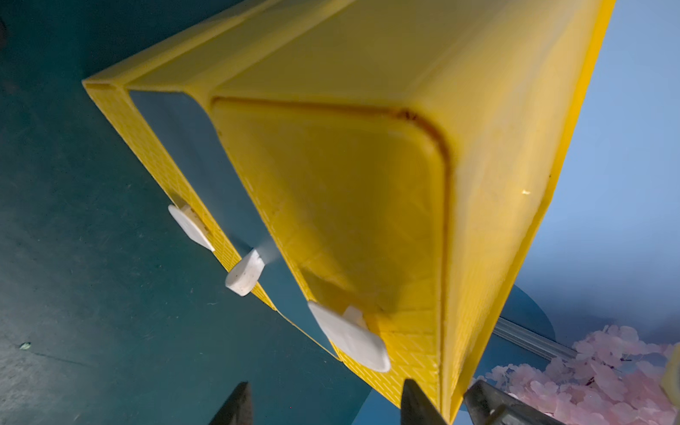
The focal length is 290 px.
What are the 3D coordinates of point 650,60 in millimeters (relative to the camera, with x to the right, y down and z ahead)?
(361, -166, 356)

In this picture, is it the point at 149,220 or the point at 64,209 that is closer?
the point at 64,209

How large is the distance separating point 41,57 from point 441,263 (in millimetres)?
225

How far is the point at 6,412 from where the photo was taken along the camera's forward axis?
17.8 cm

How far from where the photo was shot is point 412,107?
4.8 centimetres

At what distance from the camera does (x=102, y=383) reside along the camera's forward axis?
0.723ft

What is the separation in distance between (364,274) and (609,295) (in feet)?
2.30

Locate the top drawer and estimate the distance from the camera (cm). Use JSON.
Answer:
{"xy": [345, 218], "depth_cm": 7.4}

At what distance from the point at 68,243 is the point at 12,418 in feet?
0.39

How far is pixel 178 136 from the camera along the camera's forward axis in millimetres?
116

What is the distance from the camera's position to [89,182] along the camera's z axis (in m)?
0.18

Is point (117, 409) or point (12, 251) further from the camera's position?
point (117, 409)

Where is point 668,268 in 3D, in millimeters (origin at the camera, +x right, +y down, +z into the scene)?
(512, 81, 472)

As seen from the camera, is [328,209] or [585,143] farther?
[585,143]

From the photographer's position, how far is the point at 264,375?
1.246ft

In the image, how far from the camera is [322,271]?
0.10m

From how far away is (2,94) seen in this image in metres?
0.14

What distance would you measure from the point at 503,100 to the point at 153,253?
0.831ft
